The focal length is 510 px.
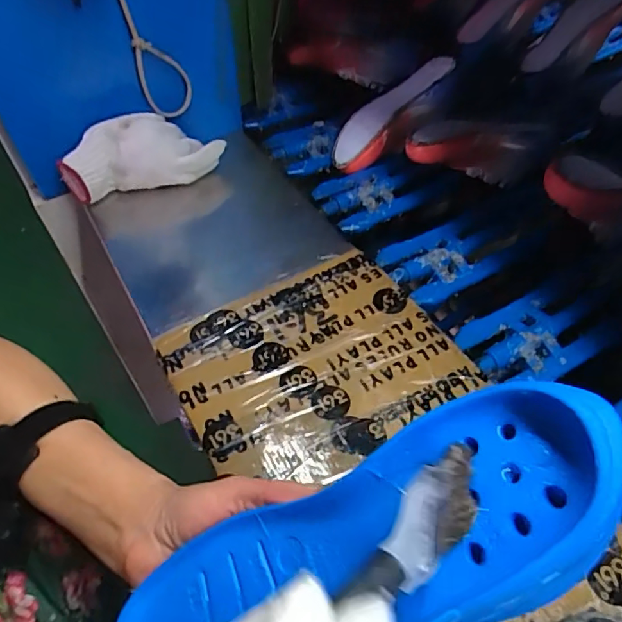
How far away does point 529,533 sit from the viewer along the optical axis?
196 mm

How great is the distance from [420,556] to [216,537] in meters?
0.112

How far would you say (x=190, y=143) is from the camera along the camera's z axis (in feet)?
2.048

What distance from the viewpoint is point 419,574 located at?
196 mm

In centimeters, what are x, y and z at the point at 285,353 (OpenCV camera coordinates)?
(-2.4, 4.0, 48.3)

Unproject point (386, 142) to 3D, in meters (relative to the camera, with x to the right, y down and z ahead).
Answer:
(0.105, -0.232, 0.706)

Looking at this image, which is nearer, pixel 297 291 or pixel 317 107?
pixel 297 291

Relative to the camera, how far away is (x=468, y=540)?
0.204 m

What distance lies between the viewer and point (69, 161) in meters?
0.582

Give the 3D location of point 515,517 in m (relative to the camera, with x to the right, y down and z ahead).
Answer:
(0.080, 0.081, 0.200)

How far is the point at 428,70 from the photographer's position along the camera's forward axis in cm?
71.9

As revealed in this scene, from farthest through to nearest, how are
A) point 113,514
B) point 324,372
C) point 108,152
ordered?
point 108,152 > point 324,372 > point 113,514

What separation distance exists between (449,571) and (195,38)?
0.716 metres

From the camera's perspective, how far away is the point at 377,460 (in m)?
0.225

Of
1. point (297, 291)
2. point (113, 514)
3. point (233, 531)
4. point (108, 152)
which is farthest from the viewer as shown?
point (108, 152)

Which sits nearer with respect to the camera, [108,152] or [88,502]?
[88,502]

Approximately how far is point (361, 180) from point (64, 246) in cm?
41.6

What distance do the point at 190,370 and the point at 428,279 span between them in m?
0.284

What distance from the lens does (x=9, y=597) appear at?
0.328 meters

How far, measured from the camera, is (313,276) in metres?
0.541

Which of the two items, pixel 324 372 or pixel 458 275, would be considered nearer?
pixel 324 372

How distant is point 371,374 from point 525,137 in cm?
40.1

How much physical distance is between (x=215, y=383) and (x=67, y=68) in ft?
1.296
